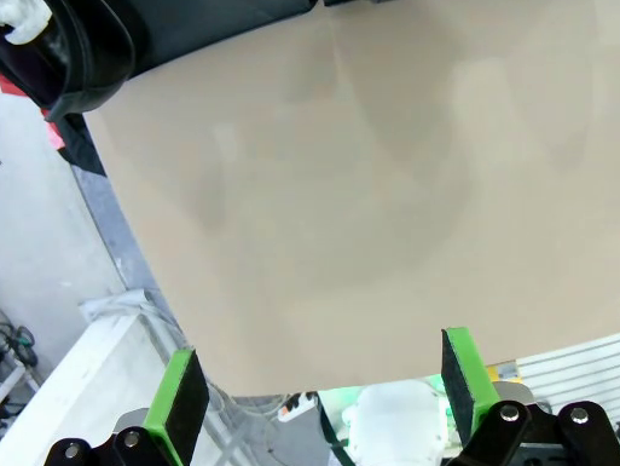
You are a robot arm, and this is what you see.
what depth is the spot at pixel column 616, row 145 at
Answer in metres. 0.321 meters
How far from the camera would you say the spot at pixel column 250, row 424 is in metres? 1.899 meters
is the spot at pixel column 459, row 154 further away than 0.72 meters from cam
Reply YES or NO. NO
Is it the spot at pixel column 387, row 403 or the spot at pixel column 88, row 208 that's closer to the camera? the spot at pixel column 387, row 403
What's the z-distance of the spot at pixel column 613, row 159 from the camera in metres? 0.327 meters
depth of the spot at pixel column 357, row 127
Answer in metres. 0.354 meters
Find the distance between the spot at pixel column 88, row 208 and the spot at pixel column 357, row 127. Answer in metres. 1.455 meters
